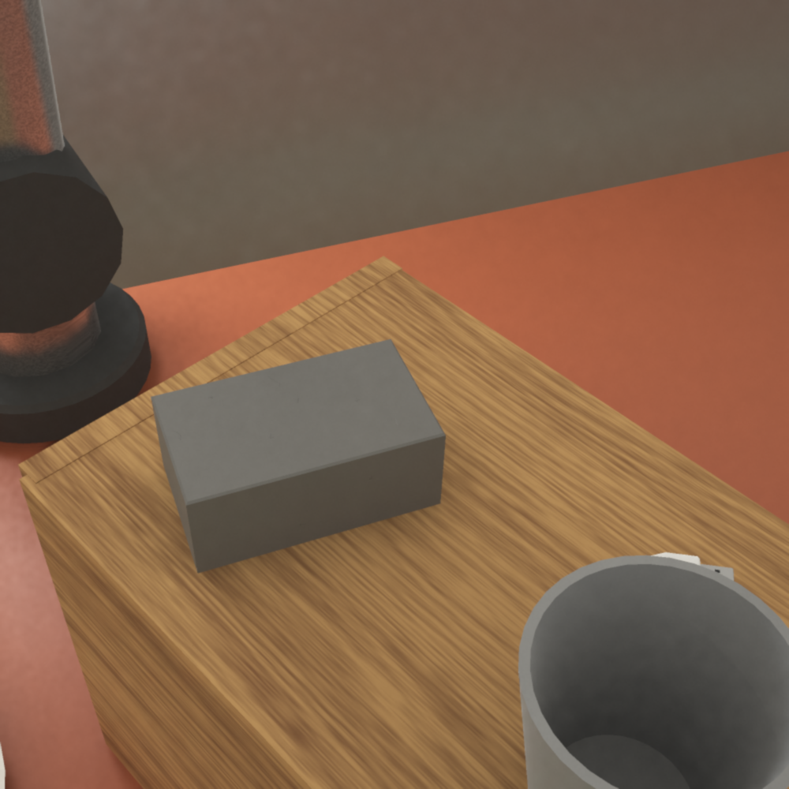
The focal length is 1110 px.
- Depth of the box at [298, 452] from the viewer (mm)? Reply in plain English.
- I'd say 386 millimetres.
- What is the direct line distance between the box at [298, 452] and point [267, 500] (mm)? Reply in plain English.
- The distance is about 20 millimetres.
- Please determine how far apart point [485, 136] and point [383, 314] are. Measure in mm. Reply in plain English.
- I'd say 571 millimetres.
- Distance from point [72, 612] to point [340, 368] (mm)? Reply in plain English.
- About 167 millimetres, straight-line.
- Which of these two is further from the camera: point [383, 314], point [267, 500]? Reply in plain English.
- Point [383, 314], it's more distant.
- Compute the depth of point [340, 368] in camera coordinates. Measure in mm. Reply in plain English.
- 417 millimetres.
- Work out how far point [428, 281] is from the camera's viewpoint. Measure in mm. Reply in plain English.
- Point [428, 281] sits about 849 millimetres away.
